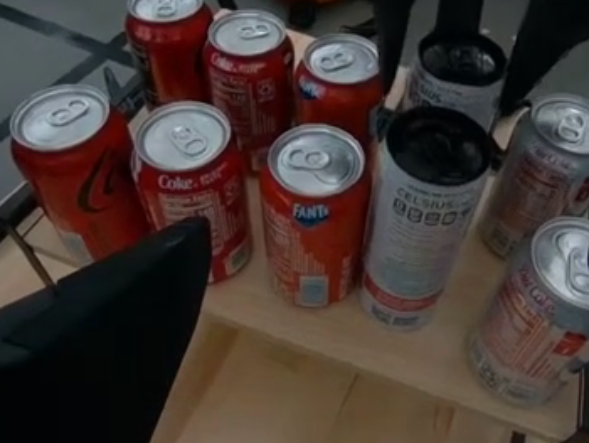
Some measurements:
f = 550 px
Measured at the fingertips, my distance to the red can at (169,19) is 33 cm.
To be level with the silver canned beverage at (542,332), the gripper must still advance 13 cm.
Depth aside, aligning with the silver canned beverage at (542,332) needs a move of 8 cm to the right and 13 cm down.
